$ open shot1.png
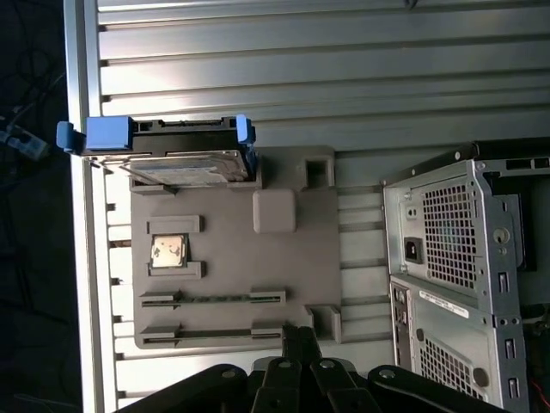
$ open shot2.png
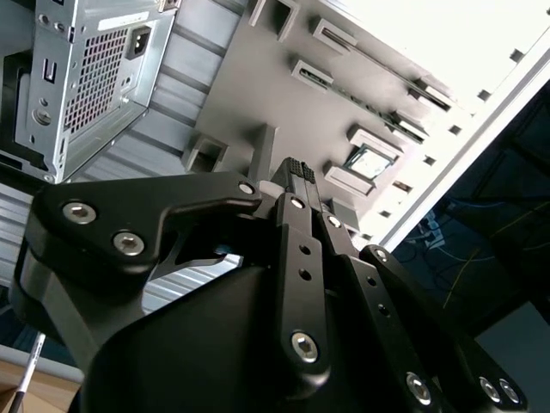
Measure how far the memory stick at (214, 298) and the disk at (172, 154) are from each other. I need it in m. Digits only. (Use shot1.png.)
0.182
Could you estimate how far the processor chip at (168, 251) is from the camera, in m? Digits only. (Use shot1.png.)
0.347
